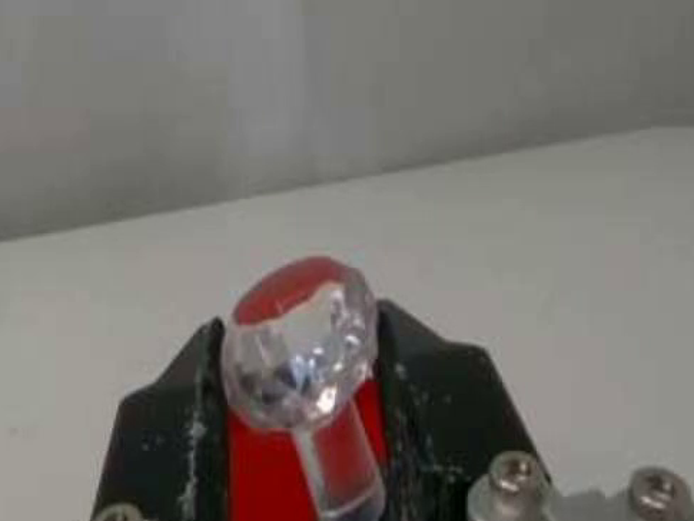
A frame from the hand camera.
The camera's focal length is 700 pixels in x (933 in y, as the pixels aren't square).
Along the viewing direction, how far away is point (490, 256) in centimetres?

approximately 34.3 centimeters

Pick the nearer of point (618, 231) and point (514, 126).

point (618, 231)

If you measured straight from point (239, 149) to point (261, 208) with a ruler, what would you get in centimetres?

approximately 4.8 centimeters

